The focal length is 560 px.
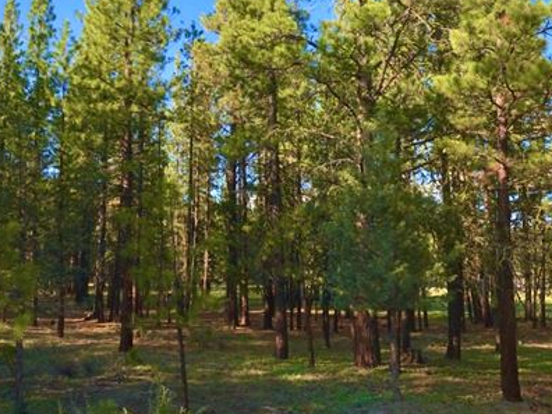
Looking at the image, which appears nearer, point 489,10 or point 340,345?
point 489,10

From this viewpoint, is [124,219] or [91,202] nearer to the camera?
[124,219]

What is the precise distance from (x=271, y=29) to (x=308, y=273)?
30.4 feet

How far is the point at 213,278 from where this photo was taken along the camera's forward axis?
34535 mm

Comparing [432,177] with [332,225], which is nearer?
[332,225]

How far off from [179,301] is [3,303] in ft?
13.3

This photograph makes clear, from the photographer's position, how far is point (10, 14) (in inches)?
1032

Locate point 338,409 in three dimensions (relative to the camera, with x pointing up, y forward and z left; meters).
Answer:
(-4.63, 12.88, -1.36)

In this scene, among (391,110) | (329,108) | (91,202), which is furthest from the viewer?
(91,202)

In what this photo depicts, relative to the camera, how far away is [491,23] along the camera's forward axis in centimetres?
1316

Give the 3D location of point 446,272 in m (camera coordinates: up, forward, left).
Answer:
(-1.61, 14.11, -4.05)

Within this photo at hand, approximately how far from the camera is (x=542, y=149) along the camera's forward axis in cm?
1452

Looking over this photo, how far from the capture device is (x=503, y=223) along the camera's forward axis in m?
14.3

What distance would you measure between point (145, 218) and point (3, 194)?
245 inches

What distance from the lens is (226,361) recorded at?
1937 cm

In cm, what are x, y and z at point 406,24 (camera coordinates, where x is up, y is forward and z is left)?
(496, 1597, -346)

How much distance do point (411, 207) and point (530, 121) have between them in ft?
13.2

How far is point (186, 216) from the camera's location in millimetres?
34452

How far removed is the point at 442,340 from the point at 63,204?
18809mm

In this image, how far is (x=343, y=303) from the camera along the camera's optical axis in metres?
13.3

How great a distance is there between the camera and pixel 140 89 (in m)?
20.0

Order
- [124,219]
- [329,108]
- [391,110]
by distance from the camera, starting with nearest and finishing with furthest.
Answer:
1. [124,219]
2. [391,110]
3. [329,108]

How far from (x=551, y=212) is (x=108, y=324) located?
2167 centimetres
